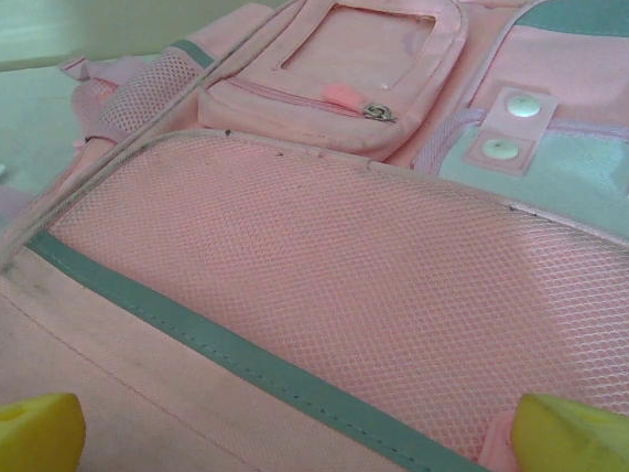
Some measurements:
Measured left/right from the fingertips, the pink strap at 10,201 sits 6.8 inches left.
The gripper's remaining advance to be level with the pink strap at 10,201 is 7.0 inches.
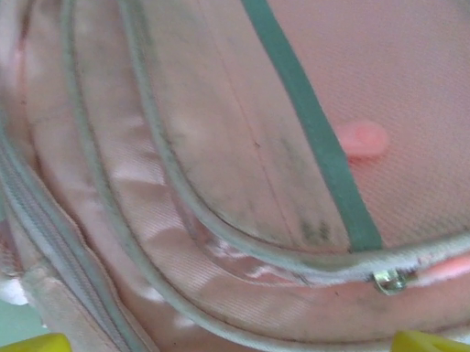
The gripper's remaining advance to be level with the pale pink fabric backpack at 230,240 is 1.1 inches.
